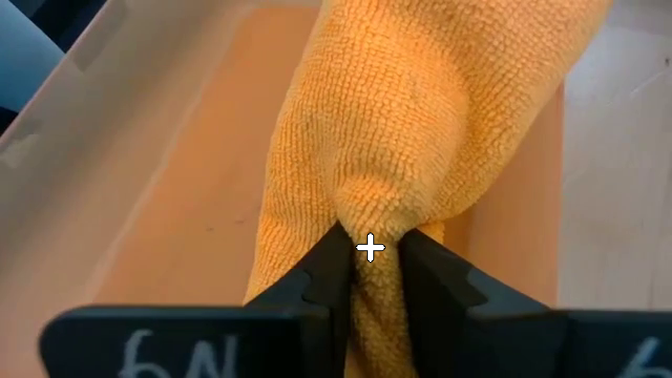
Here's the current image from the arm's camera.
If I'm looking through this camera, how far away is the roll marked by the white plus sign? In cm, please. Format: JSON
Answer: {"value_cm": 9.1}
